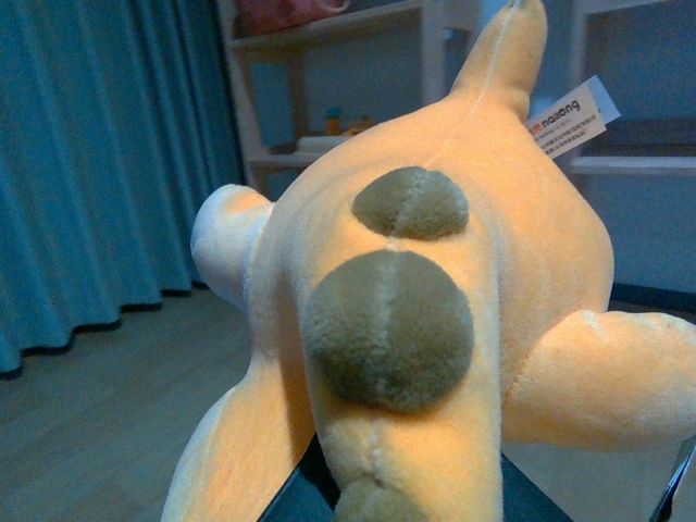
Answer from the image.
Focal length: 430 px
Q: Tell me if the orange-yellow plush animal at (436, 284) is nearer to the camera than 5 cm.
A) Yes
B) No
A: B
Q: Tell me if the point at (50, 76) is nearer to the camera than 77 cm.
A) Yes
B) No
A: B
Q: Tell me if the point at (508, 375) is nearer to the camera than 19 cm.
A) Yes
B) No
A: A
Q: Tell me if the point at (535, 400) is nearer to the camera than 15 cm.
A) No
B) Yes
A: B
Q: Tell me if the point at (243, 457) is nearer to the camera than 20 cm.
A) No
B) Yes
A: B
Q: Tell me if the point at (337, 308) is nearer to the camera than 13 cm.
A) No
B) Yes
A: B
